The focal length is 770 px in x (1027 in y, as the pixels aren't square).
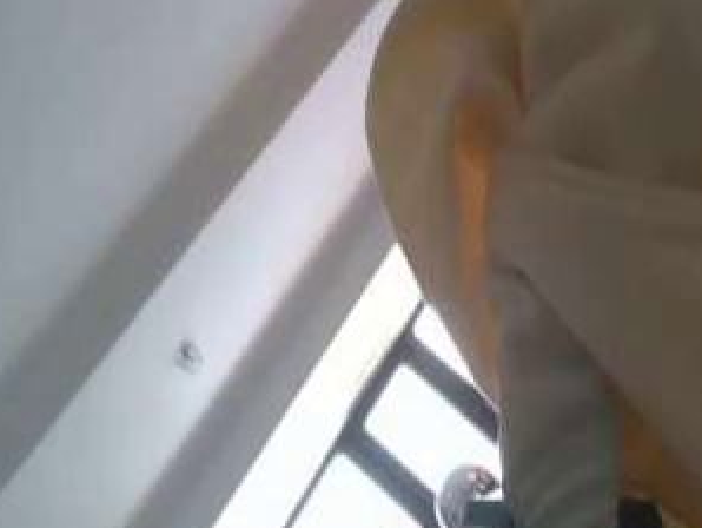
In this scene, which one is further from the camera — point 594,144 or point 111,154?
point 111,154

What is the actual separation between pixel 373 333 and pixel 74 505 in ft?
5.67

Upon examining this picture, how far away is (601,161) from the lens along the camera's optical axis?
173mm

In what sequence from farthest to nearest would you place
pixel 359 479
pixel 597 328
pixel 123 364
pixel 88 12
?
pixel 359 479, pixel 123 364, pixel 88 12, pixel 597 328

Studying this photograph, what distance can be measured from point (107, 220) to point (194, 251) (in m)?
0.31

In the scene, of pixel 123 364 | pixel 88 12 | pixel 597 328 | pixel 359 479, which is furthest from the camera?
pixel 359 479

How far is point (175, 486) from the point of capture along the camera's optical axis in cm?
339.2

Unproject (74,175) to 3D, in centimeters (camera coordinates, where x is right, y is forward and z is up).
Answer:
(-75.1, 236.0, 18.6)

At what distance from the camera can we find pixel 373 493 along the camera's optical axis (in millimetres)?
4713

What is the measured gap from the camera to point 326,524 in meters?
4.64

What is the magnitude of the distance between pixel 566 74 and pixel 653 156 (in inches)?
1.03

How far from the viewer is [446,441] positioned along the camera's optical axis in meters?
4.78

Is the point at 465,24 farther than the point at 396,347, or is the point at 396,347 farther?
the point at 396,347

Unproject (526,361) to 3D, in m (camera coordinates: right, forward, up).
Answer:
(0.040, 0.172, -0.017)

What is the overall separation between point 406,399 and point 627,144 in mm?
4850

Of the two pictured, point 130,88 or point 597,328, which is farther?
point 130,88

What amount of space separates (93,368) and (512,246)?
256.7 centimetres

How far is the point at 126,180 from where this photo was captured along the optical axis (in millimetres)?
2541

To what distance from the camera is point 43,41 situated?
2071mm

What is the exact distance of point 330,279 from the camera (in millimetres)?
3759

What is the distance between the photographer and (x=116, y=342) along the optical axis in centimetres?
263.3

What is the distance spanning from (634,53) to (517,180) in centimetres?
3.7

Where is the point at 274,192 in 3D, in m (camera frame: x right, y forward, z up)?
(-0.275, 3.071, 0.208)
